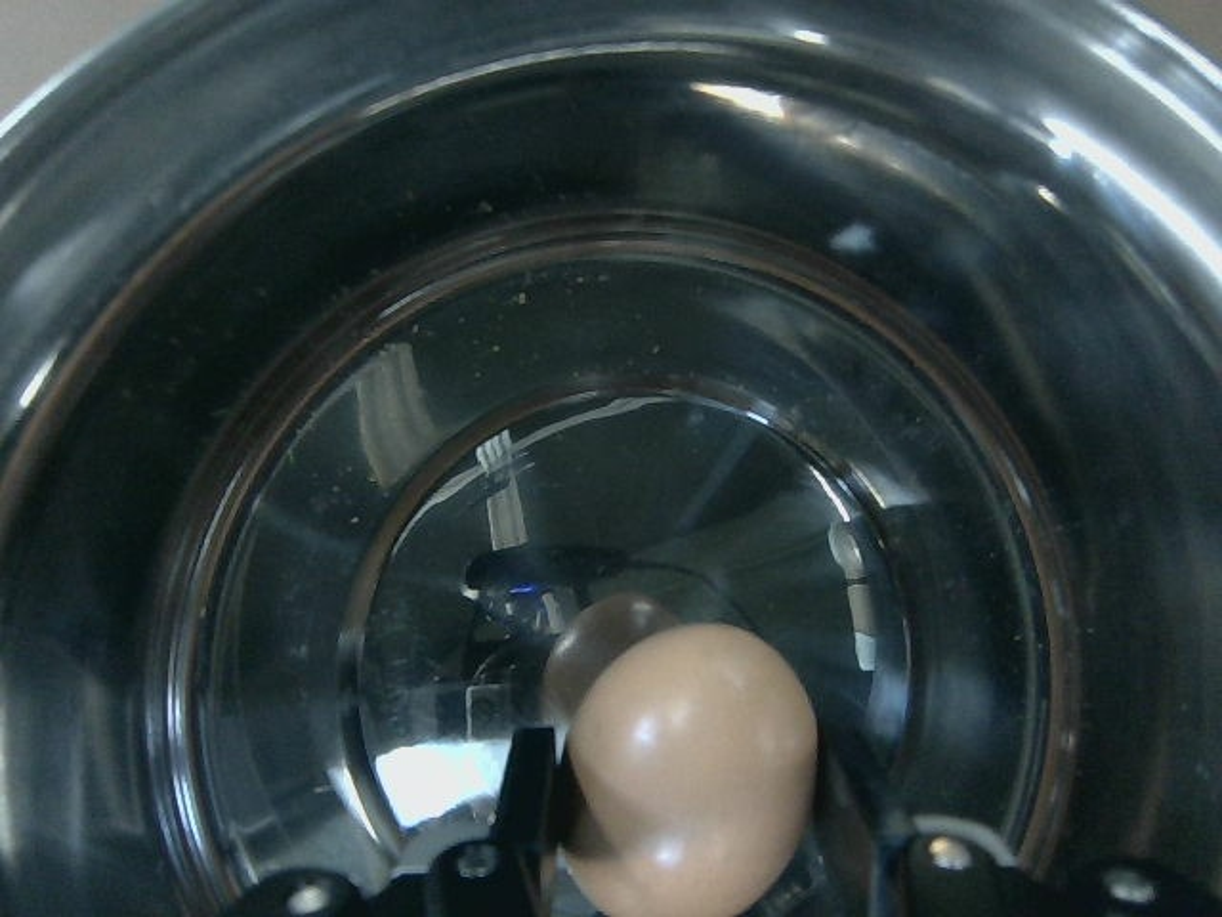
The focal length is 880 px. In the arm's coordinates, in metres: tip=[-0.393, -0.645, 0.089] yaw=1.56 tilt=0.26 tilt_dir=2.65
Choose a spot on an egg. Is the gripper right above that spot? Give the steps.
Egg: at (688, 765)
Where the gripper would land: (684, 778)
Gap right in the picture ~ -0.003 m
Gap up in the picture ~ 0.007 m
Picture right, in the arm's axes = (cos(yaw), sin(yaw)) = (cos(1.56), sin(1.56)) = (0.011, 1.000)
Picture up, in the arm's axes = (-sin(yaw), cos(yaw)) = (-1.000, 0.011)
Move = gap right * picture right + gap up * picture up = -0.003 * (0.011, 1.000) + 0.007 * (-1.000, 0.011) = (-0.007, -0.003) m
Goal = tip + move = (-0.393, -0.645) + (-0.007, -0.003) = (-0.400, -0.648) m
Distance to move = sqrt((-0.007)**2 + (-0.003)**2) = 0.008 m
Lined up (within 0.02 m)? 0.008 < 0.02, so yes
